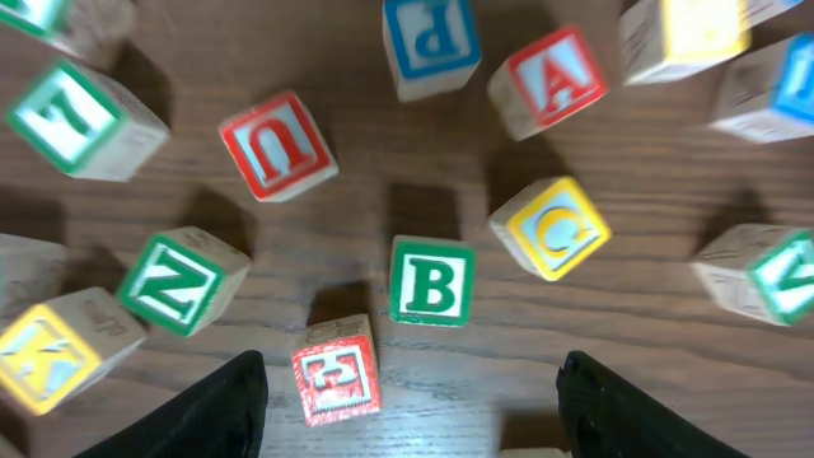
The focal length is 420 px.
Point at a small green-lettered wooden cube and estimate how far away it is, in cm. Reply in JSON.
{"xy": [434, 261], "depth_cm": 15.2}
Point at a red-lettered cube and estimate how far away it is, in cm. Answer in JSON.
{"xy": [335, 355], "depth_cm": 15.2}
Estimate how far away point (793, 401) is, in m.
0.199
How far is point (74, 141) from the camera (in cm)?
14.2
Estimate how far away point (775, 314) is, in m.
0.163
